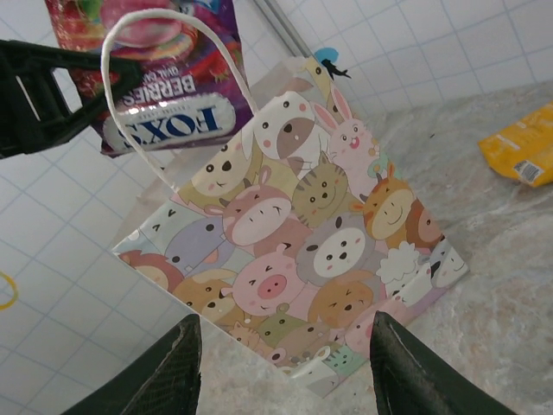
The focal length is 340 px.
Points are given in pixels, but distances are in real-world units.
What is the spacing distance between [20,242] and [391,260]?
610 mm

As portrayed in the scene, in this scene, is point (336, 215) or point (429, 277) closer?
point (336, 215)

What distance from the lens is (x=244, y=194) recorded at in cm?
23.8

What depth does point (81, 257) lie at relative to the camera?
621 mm

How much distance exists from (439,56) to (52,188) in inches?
28.10

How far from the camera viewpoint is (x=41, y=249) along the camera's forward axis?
1.933 feet

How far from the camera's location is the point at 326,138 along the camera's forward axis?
250 mm

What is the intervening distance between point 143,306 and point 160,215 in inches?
20.78

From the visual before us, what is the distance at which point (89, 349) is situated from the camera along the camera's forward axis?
2.102ft

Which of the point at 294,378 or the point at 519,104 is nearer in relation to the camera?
the point at 294,378

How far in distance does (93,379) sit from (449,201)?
0.706m

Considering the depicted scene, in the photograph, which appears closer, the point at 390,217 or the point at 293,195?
the point at 293,195

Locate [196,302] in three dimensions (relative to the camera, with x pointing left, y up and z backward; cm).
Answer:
(6.6, -7.5, -26.9)

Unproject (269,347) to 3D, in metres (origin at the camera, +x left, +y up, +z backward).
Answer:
(0.010, -0.127, -0.307)

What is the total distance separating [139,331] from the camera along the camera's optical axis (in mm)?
682

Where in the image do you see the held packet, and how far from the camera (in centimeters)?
(164, 78), 23.9 centimeters

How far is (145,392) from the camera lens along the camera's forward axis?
63mm

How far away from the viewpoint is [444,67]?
0.590 m
